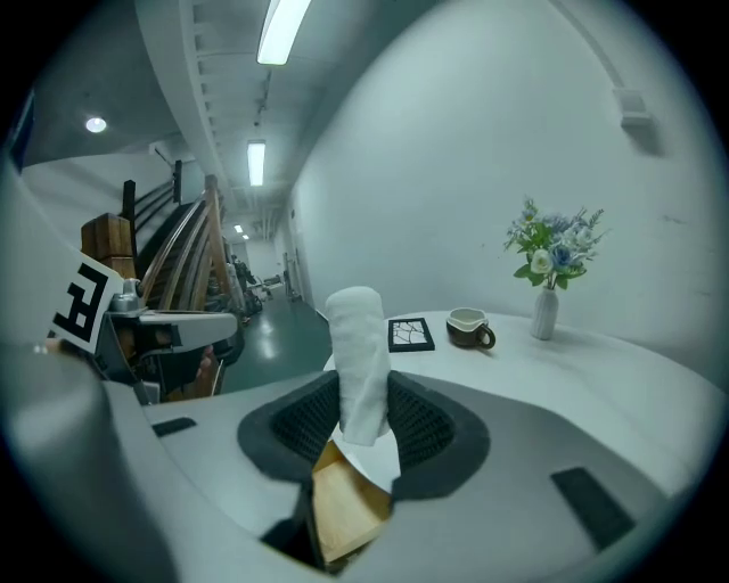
distance camera the point at 318,270
Use meters.
Answer: Roughly 2.15m.
Depth estimate for the point at 326,327, please. Use meters.
Answer: Roughly 2.28m.
Which is the more faraway one, the point at 303,175 or the point at 512,196?
Answer: The point at 303,175.
Depth-wise, the point at 353,159 or the point at 276,322: which comes first?
Answer: The point at 353,159.
Say the depth of the point at 242,368. Use meters.
Answer: Roughly 1.46m.
